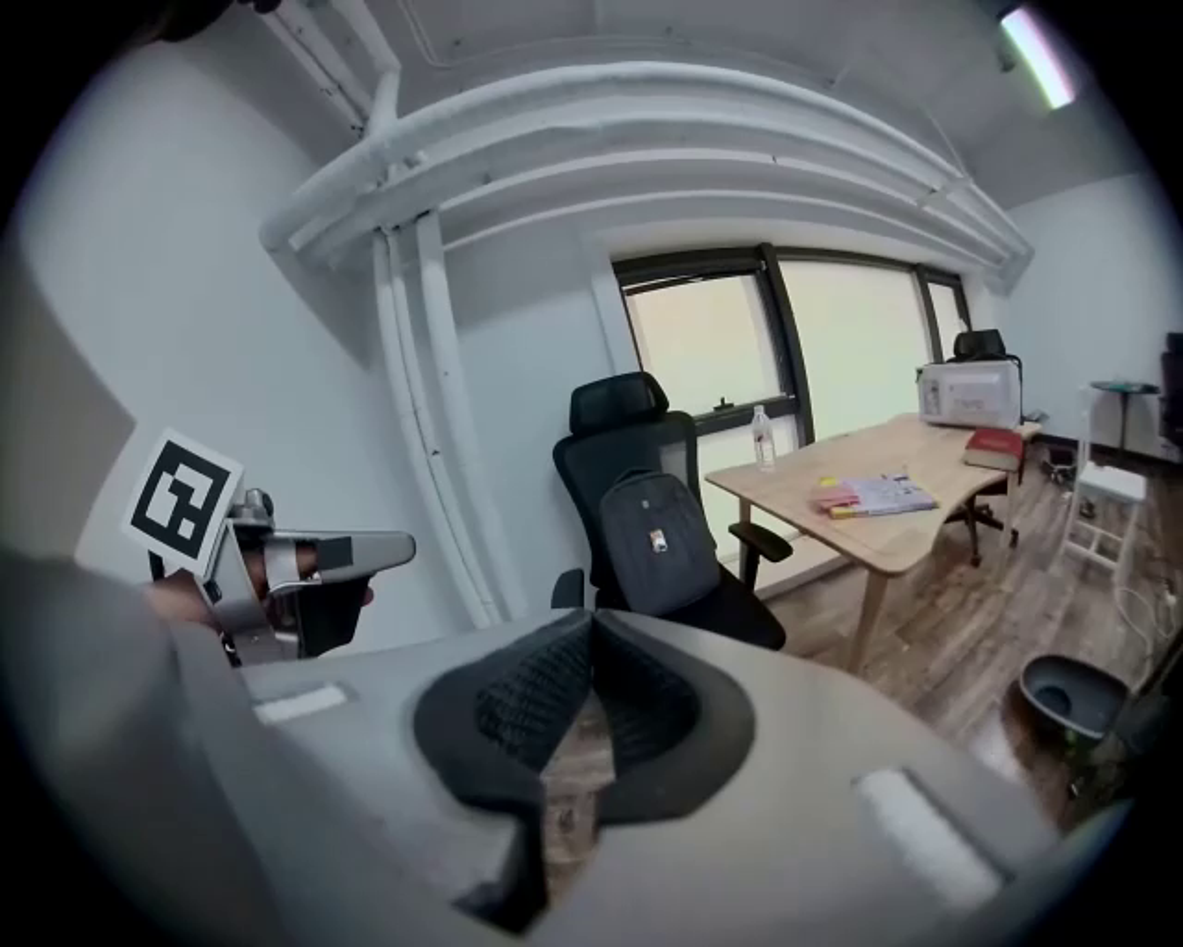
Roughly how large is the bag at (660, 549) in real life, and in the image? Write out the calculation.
Actual size ≈ 45.4 cm
Endpoints: (632, 472), (682, 606)
Apparent size = sqrt((682 - 632)^2 + (606 - 472)^2) = 143 px
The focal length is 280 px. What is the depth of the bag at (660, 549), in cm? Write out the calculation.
Depth = focal length * actual size / apparent size = 280 * 45.4 / 143 = 88.9 cm
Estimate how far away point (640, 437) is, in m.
1.01
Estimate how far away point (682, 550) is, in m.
0.84
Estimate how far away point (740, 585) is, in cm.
81.3
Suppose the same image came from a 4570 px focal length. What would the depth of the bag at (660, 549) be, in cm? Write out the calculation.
Depth = focal length * actual size / apparent size = 4570 * 45.4 / 143 = 1450.9 cm
